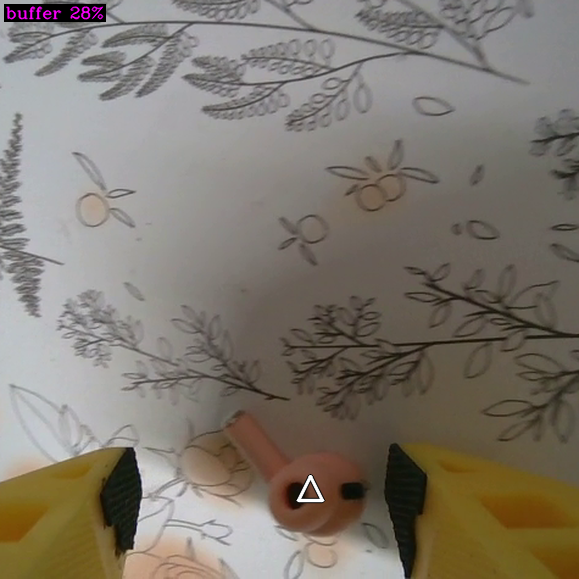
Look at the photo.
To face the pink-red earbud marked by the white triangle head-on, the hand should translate 0.9 cm to the right and 0.2 cm down.
